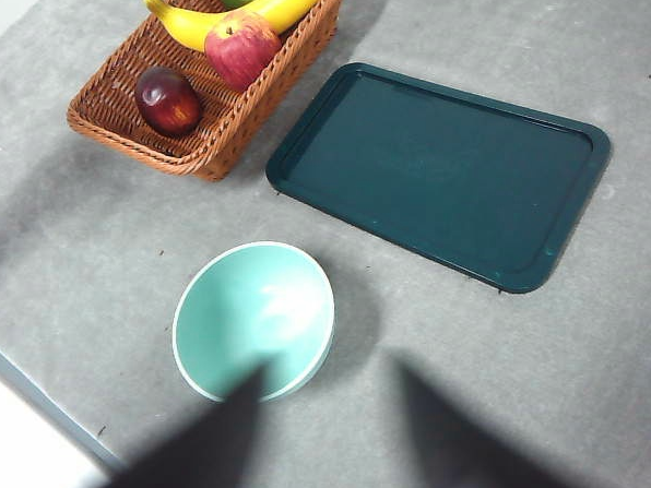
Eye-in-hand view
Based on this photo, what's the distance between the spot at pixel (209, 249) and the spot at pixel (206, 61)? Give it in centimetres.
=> 24.4
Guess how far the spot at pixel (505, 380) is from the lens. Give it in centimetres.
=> 33.9
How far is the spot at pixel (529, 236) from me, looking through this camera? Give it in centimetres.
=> 37.7
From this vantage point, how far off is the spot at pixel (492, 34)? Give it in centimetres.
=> 48.7
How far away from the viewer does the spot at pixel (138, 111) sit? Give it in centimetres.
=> 54.9
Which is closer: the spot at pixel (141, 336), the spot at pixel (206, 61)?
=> spot at pixel (141, 336)
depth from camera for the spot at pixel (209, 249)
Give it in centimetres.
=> 45.5
